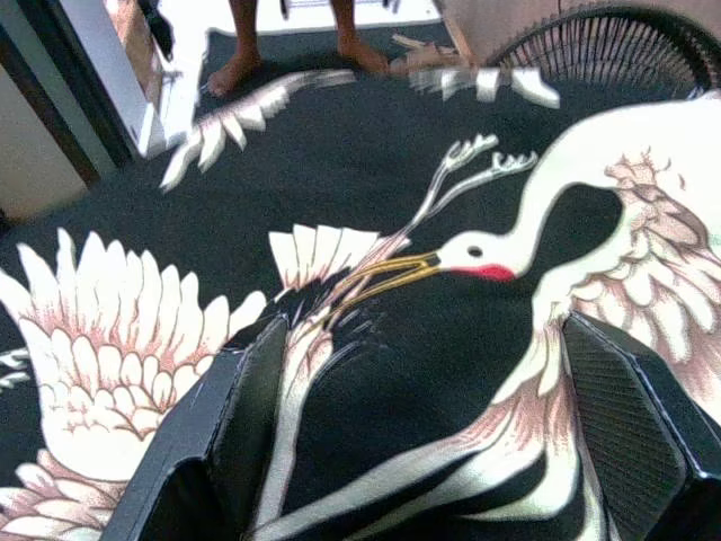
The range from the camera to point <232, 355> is 3.4 inches.
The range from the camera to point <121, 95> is 41.8 inches.
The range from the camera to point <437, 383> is 4.0 inches.
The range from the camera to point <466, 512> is 3.6 inches.
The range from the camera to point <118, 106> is 41.4 inches.
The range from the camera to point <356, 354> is 4.2 inches.
